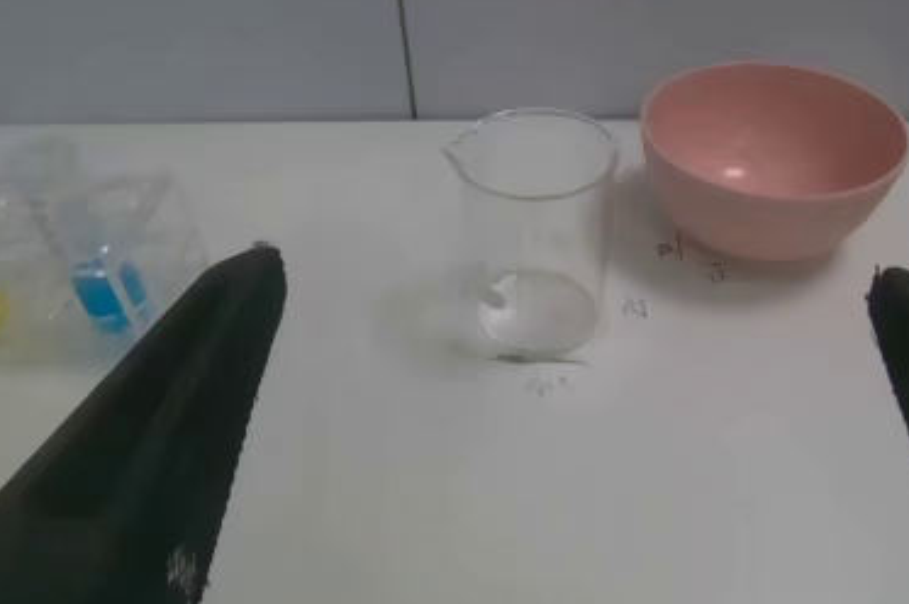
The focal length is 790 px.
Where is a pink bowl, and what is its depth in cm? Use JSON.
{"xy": [773, 142], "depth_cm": 50.5}
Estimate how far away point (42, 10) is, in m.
0.554
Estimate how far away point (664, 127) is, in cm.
48.0
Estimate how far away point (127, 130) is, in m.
0.597
